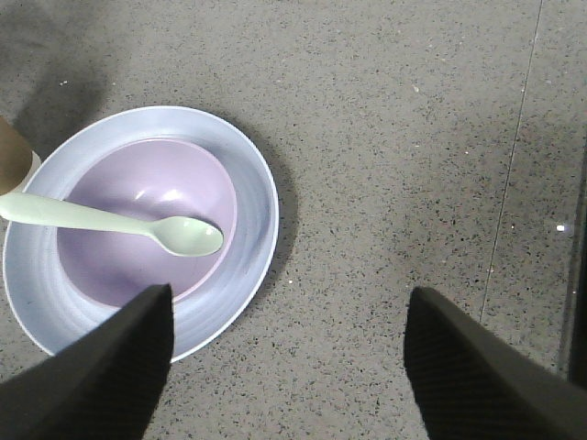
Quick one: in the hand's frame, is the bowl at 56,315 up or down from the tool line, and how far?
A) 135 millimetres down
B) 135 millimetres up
A)

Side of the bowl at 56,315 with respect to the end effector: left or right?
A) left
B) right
A)

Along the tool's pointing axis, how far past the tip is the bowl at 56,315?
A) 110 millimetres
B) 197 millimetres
B)

